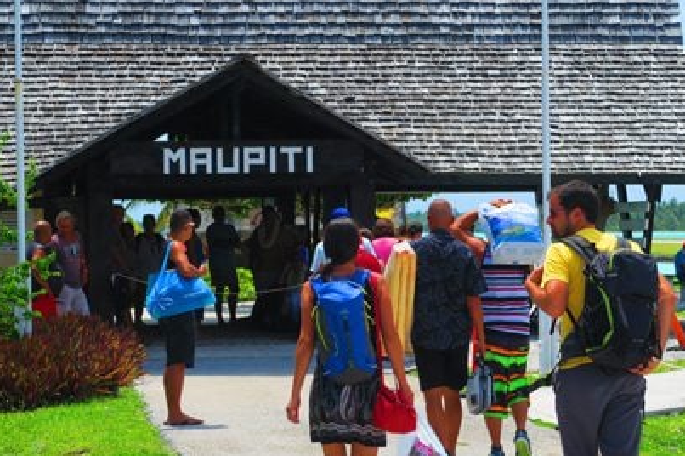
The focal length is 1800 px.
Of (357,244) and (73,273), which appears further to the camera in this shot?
(73,273)

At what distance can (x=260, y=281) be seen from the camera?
26.6 meters

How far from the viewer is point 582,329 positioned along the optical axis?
331 inches

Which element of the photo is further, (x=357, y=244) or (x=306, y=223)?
(x=306, y=223)

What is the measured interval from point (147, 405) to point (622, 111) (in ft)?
39.8

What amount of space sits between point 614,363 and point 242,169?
50.1 ft

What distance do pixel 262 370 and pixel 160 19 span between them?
31.0 ft

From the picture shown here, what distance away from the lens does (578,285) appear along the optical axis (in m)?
8.46

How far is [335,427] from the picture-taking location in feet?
29.5

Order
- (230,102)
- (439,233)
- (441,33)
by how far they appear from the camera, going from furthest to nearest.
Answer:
(441,33), (230,102), (439,233)

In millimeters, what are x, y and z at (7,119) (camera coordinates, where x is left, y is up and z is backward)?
(4763, 1534, -25648)

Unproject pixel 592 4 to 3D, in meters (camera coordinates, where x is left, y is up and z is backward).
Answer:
(-4.07, 3.64, -29.32)

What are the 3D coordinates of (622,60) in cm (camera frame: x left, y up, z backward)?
(-442, 264, -2837)

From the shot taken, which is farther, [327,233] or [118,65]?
[118,65]

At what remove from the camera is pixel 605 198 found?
1072 inches

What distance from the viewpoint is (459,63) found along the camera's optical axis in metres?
27.9

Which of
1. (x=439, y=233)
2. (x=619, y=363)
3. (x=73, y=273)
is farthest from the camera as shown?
(x=73, y=273)

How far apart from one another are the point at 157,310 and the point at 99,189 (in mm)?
8848

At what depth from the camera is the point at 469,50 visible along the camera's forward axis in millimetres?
28376

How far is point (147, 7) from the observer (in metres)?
28.5

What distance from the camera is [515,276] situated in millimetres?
12657

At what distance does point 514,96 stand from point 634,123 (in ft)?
6.09

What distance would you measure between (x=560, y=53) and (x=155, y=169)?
827 centimetres
